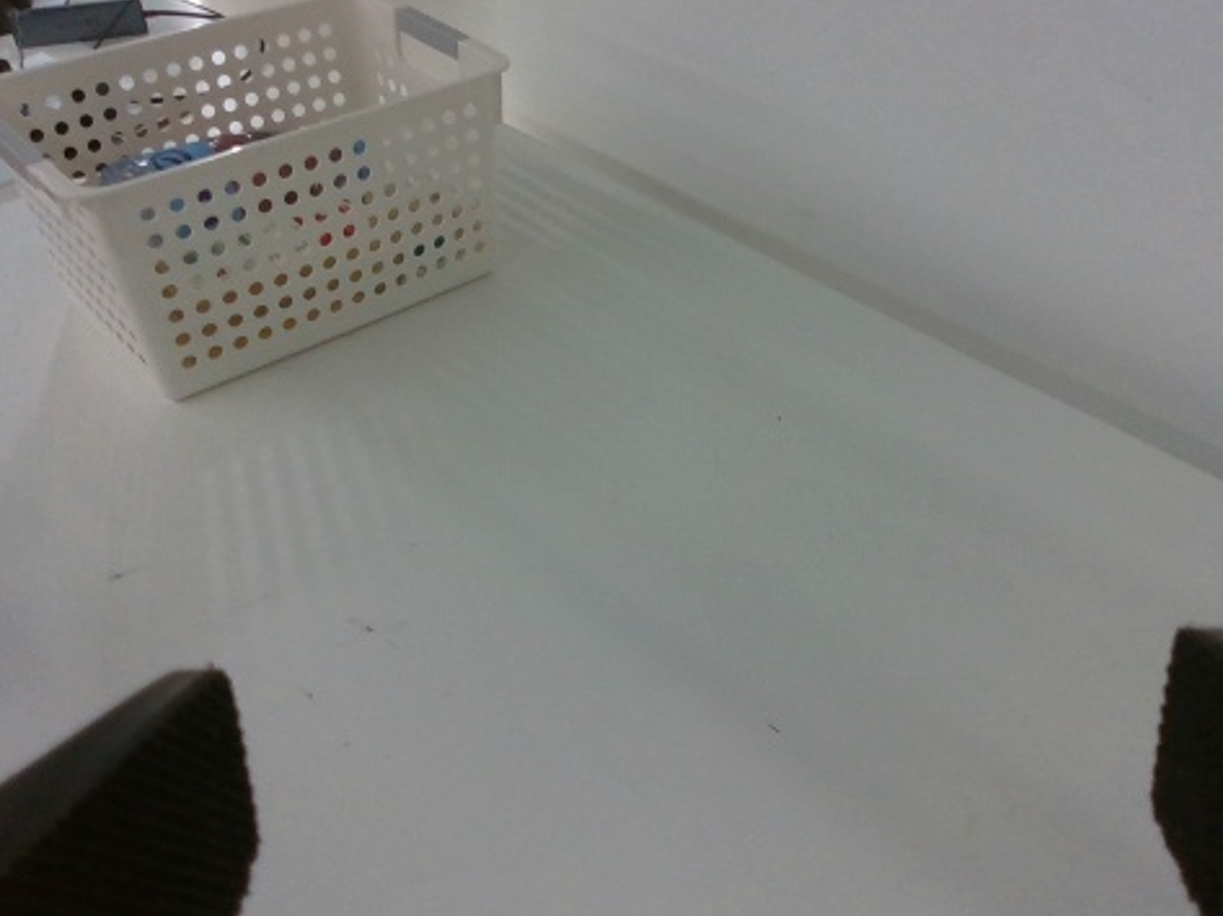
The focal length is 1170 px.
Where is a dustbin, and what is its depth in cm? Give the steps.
Pixel: (277, 231)
Opposite edges: (53, 250), (504, 64)
Span in pixels = sqrt((504 - 53)^2 + (250 - 64)^2) = 488 px
Real span ≈ 28.1 cm
Distance = focal length * real span / span in pixels = 1170 * 28.1 / 488 = 67.4 cm
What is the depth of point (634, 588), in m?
0.579
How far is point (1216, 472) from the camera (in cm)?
70.5
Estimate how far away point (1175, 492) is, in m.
0.653
